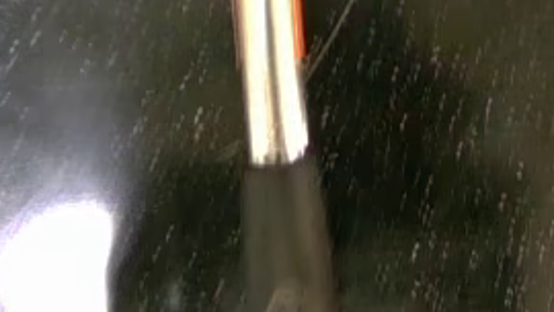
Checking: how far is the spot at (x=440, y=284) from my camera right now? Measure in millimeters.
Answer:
142 mm
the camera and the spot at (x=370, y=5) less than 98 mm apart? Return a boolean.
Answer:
False
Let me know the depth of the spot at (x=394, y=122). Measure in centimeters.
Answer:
13.9 cm
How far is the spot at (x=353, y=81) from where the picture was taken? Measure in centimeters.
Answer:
13.9 cm
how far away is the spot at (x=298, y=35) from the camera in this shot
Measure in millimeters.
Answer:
137 mm
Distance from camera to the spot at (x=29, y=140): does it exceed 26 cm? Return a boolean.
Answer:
False
